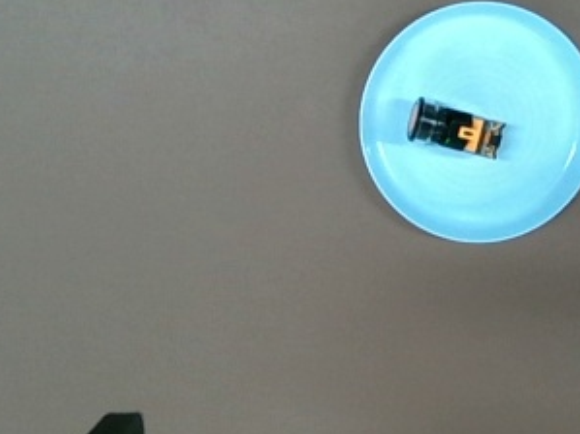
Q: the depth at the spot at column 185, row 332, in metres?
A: 0.64 m.
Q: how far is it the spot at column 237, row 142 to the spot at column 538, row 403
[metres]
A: 0.33 m.
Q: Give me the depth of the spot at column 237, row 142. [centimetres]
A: 60 cm.
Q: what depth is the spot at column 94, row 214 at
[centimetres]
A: 63 cm.
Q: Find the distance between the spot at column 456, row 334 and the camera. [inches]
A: 24 in.
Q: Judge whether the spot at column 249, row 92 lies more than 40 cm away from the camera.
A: Yes.
